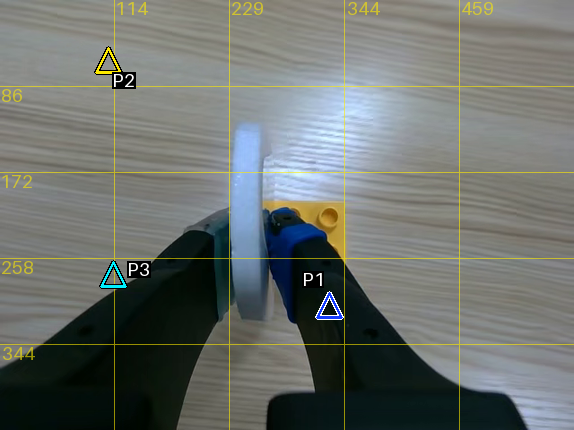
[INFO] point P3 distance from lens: 19.1 cm.
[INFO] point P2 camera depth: 22.4 cm.
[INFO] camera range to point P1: 7.4 cm.
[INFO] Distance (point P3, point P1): 15.8 cm.
